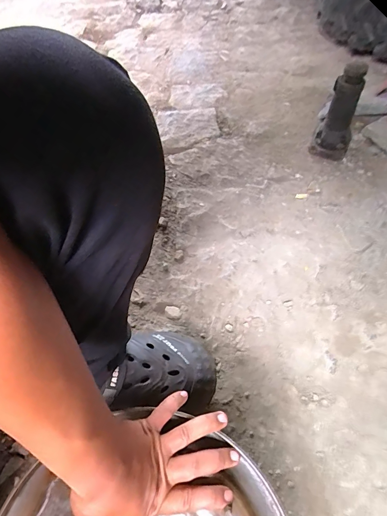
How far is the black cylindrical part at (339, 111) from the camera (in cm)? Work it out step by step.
Endpoints: (360, 61), (325, 158)
Real span ≈ 24.4 cm
Span in the image = √((360 − 325)² + (158 − 61)²) = 103 px
Focal length ≈ 320 px
Depth = focal length × real span ÷ span in the image = 320 × 24.4 ÷ 103 = 75.8 cm
